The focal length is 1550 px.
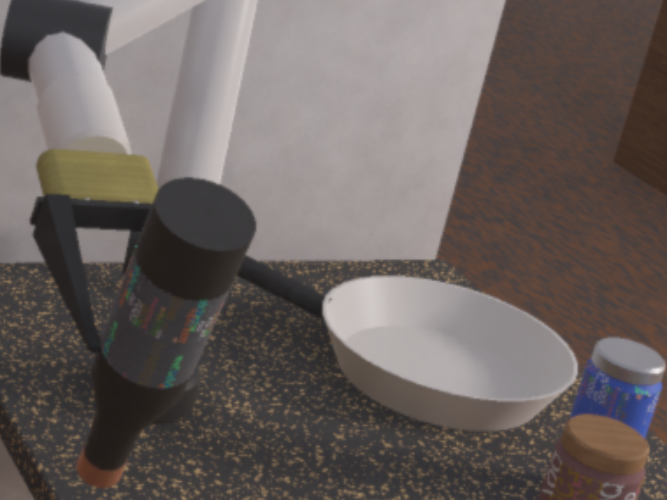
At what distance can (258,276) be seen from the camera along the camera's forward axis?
1.461 metres

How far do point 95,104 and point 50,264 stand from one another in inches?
5.28

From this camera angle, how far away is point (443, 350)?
4.963ft

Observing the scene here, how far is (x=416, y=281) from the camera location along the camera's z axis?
5.091 ft

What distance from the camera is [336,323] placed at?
4.811 ft

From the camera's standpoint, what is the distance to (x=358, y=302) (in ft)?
4.964

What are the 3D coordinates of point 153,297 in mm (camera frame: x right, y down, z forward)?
(-102, 27, 876)

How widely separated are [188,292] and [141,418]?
11.3 centimetres

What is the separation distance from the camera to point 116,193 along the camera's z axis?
3.338 feet

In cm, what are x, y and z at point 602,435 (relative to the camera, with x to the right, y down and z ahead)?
(18.6, 12.8, 109.5)

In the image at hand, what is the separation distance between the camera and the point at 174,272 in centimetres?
86.1

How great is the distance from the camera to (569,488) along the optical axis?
3.568 feet

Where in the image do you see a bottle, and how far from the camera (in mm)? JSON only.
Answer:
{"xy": [162, 316], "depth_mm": 881}

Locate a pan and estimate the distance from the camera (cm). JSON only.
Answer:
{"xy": [434, 348], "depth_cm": 151.2}
